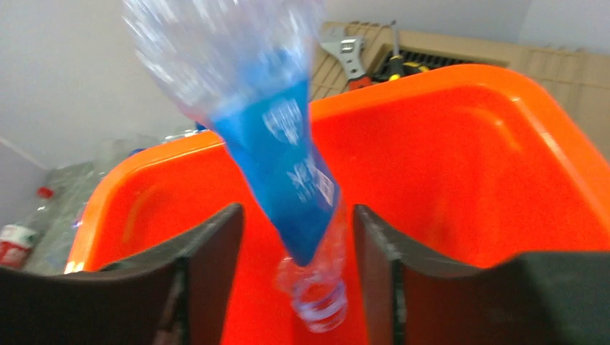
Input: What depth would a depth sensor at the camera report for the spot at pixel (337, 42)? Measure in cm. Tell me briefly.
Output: Estimated at 46.5 cm.
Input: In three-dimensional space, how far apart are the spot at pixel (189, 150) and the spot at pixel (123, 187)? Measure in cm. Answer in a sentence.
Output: The distance is about 5.6 cm.
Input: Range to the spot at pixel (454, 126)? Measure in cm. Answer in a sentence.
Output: Its depth is about 20.7 cm.
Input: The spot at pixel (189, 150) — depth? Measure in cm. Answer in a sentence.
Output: It's roughly 21.6 cm from the lens.
